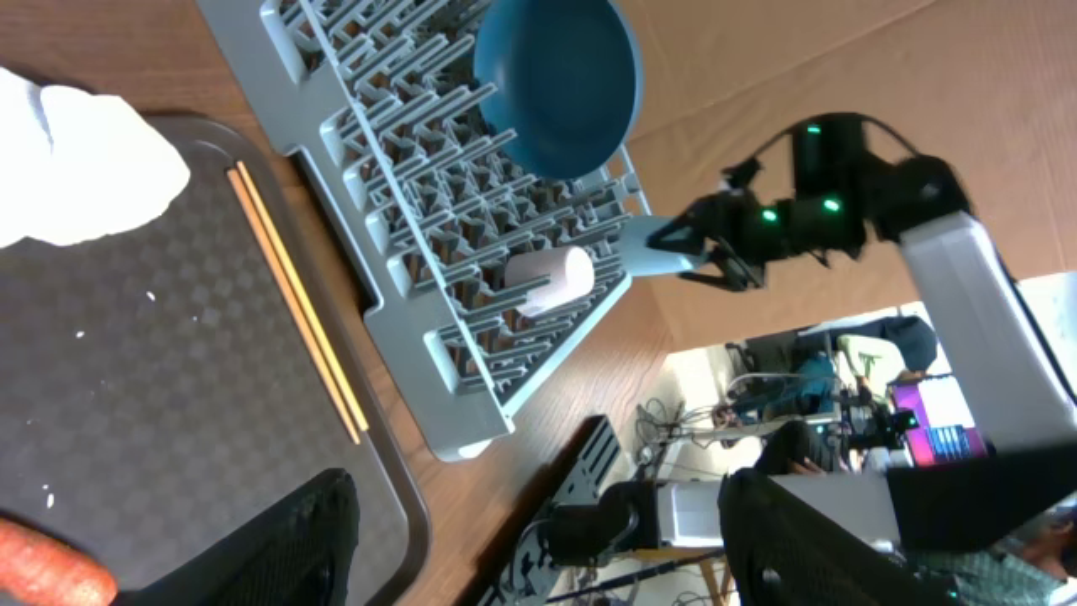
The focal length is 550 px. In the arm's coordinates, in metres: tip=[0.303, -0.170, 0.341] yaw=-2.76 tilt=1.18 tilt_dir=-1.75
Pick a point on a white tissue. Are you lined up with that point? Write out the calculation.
White tissue: at (95, 174)
Where the gripper would land if it went straight down: (21, 535)
Error right in the image ≈ -0.037 m (as if seen from straight overhead; perspective puts the point's pixel right of the landing spot)
Error up in the image ≈ 0.199 m
Image right, in the arm's axes = (cos(yaw), sin(yaw)) = (cos(-2.76), sin(-2.76)) = (-0.928, -0.372)
Image up, in the arm's axes = (-sin(yaw), cos(yaw)) = (0.372, -0.928)
Move = error right · image right + error up · image up = -0.037 · (-0.928, -0.372) + 0.199 · (0.372, -0.928) = (0.108, -0.171) m
Goal = tip + move = (0.303, -0.170) + (0.108, -0.171) = (0.411, -0.341) m
Distance to move = √(0.108² + (-0.171)²) = 0.202 m
Lined up (within 0.02 m)? 0.202 ≥ 0.02, so no
